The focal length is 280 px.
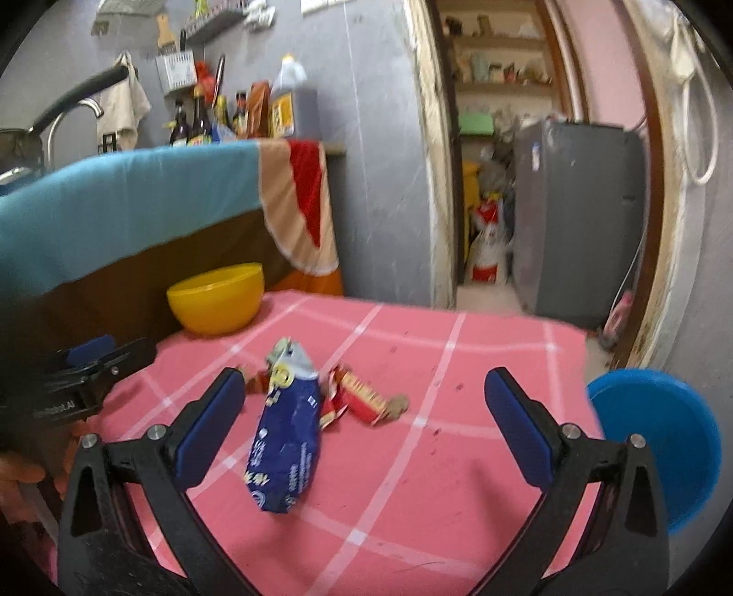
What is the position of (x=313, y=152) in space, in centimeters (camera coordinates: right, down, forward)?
(-9.8, -28.4, 51.9)

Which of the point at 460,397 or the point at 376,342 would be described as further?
the point at 376,342

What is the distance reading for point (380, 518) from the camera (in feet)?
0.40

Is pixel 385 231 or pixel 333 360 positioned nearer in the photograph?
pixel 333 360

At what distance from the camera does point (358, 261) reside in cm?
78.5

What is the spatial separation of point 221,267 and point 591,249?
1185mm

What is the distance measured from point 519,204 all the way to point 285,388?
1382 mm

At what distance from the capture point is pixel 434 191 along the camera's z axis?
0.64 metres

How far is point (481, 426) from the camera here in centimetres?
17.6

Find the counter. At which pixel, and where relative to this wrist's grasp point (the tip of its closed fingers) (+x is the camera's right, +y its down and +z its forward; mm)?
[458,459], offset (64, 74, 25)

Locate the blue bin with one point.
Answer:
(660, 440)

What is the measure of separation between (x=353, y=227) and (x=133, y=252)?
22.49 inches

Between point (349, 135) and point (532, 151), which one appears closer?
point (349, 135)

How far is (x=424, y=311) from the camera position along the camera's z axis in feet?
1.15

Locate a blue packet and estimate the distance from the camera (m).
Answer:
[287,454], 0.151 m

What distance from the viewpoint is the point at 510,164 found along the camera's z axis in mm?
1253

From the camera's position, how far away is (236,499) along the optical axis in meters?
0.13

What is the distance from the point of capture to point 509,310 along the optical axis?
4.041 ft

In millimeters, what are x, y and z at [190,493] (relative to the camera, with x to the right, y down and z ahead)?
(-118, 140, 130)

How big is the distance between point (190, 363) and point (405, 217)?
58.3 centimetres
